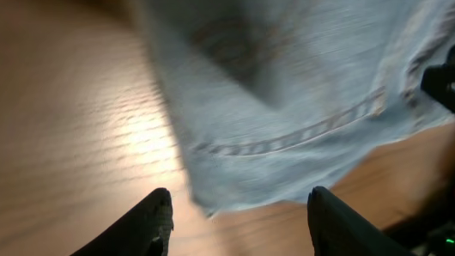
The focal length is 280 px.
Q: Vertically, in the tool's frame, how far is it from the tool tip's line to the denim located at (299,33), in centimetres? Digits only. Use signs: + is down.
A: -3.3
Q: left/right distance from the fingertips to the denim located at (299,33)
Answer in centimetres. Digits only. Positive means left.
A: -3.8
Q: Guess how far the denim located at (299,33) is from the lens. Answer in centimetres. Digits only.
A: 17.9
